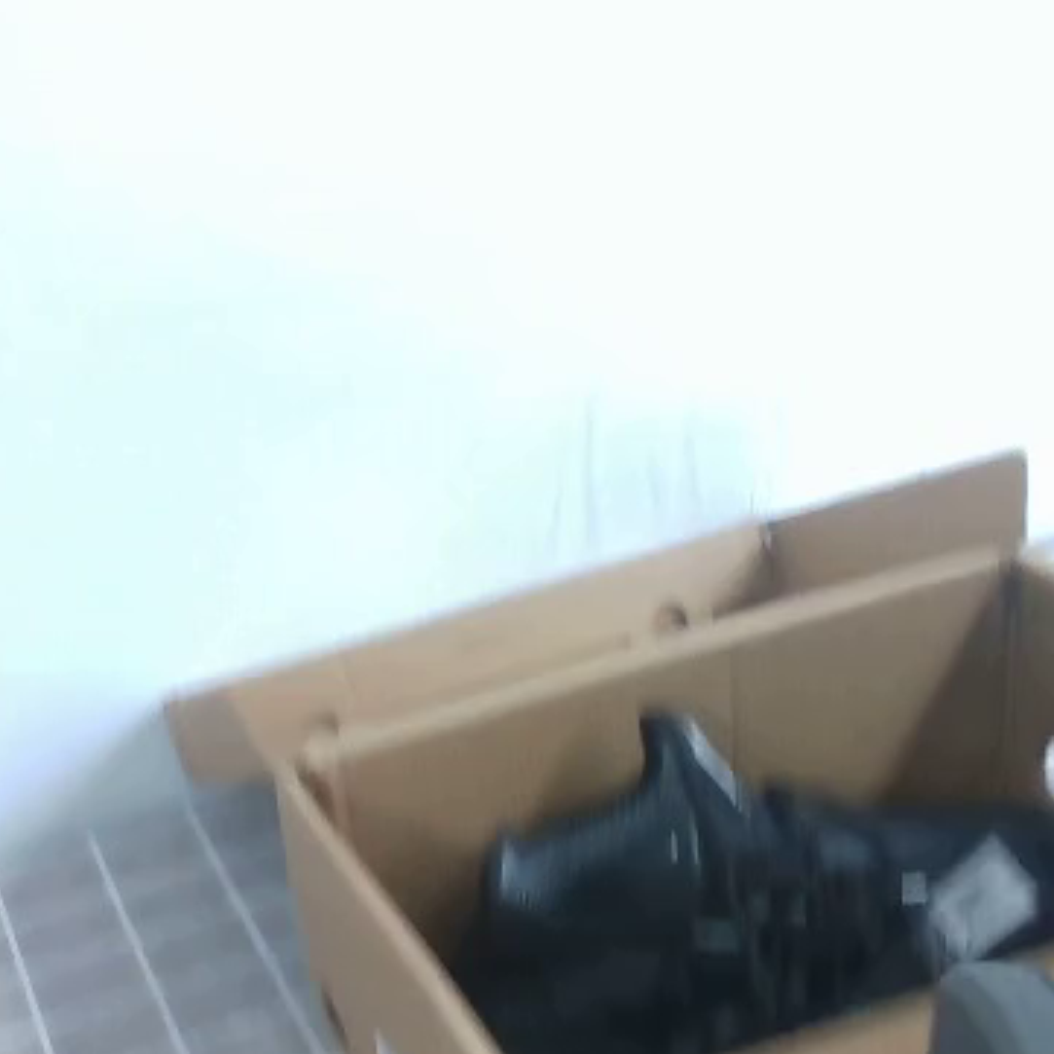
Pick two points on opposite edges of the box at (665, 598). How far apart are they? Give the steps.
True size ≈ 39.1 cm
Edge pixels: (180, 747), (1026, 489)
Apparent size = √((1026 − 180)² + (747 − 489)²) = 884 px
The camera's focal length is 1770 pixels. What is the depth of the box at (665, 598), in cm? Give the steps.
Depth = focal length × true size / apparent size = 1770 × 39.1 / 884 = 78.3 cm
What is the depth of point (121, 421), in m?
0.765
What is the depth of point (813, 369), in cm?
87.4
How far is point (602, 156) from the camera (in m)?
0.780
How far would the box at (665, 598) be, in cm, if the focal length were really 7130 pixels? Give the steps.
Depth = focal length × true size / apparent size = 7130 × 39.1 / 884 = 315.4 cm
